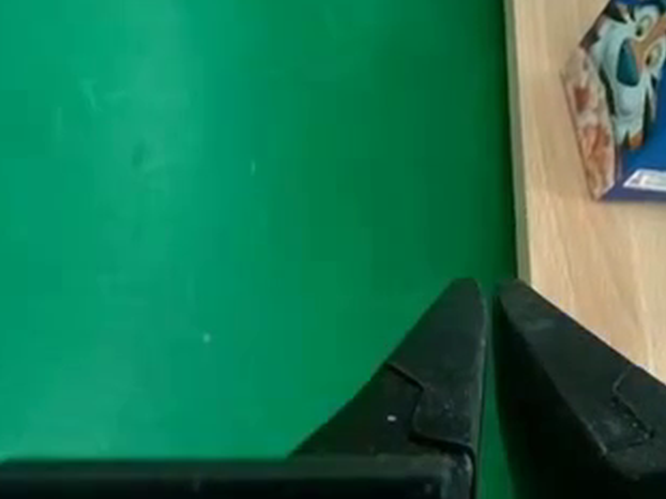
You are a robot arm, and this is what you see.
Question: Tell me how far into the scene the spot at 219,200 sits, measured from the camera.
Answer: 30.2 centimetres

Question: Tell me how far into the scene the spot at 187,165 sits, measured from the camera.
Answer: 30.7 centimetres

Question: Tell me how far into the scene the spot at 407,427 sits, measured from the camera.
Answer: 6.3 centimetres

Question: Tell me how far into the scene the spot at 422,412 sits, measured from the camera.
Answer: 6.6 centimetres

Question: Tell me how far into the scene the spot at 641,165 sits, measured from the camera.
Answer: 25.3 centimetres

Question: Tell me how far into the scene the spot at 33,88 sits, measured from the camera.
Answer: 31.2 centimetres

